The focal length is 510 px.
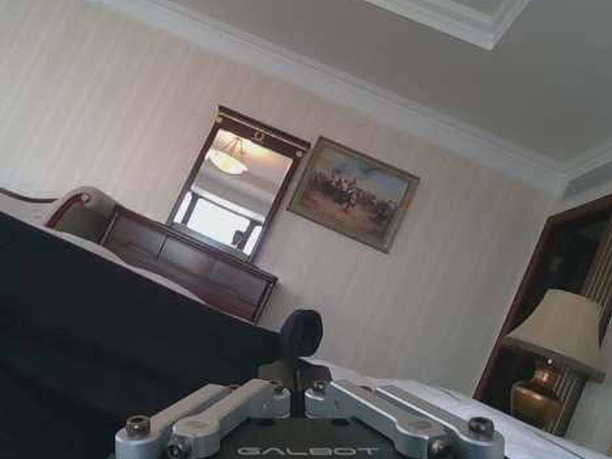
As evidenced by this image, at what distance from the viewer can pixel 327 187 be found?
3839 millimetres

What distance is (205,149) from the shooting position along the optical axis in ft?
12.40

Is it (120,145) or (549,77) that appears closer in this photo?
(549,77)

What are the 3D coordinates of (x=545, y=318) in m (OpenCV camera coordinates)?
(1.088, 0.408, 2.390)

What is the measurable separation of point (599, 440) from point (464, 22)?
2219 millimetres

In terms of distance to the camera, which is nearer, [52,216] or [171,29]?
[52,216]

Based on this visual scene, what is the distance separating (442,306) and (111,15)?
3386mm

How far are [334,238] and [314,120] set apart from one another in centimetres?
90.8

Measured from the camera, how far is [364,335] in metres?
3.69

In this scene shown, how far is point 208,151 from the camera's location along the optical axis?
3.80 metres

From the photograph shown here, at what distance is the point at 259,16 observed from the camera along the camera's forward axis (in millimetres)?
3631

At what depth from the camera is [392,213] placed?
3828 millimetres

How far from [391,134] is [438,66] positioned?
0.69 meters

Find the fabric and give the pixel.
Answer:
[187, 353]

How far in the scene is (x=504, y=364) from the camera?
355.1 centimetres

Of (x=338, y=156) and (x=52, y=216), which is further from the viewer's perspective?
(x=338, y=156)

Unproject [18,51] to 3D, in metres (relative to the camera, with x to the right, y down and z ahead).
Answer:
(-2.268, -1.410, 3.934)

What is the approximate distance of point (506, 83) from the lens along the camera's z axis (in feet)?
10.64
